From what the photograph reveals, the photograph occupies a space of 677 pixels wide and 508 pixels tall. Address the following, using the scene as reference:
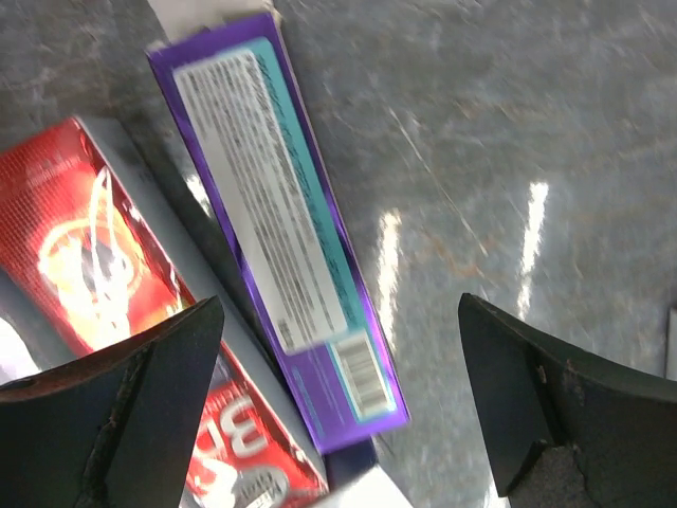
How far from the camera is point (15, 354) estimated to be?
157 mm

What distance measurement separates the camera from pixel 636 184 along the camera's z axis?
23.0 centimetres

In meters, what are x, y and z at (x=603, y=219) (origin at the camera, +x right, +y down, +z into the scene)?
(0.146, -0.020, 0.232)

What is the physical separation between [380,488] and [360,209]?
14.1 cm

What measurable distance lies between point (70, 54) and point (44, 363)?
0.422 feet

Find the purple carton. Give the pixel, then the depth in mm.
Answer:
(280,212), 164 mm

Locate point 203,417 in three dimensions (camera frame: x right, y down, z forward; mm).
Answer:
(-62, 72, 183)

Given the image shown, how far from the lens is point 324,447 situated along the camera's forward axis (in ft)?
0.641

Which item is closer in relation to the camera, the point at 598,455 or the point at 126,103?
the point at 598,455

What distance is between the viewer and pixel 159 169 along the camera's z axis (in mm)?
191

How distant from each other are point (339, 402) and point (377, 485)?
0.175ft

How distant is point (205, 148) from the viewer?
15.4cm

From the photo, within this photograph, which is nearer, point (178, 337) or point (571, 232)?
point (178, 337)

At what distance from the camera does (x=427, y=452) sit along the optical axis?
0.253 meters

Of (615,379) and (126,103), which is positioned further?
(126,103)

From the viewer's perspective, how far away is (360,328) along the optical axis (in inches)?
7.20

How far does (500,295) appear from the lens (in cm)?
23.4

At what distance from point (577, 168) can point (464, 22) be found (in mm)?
97
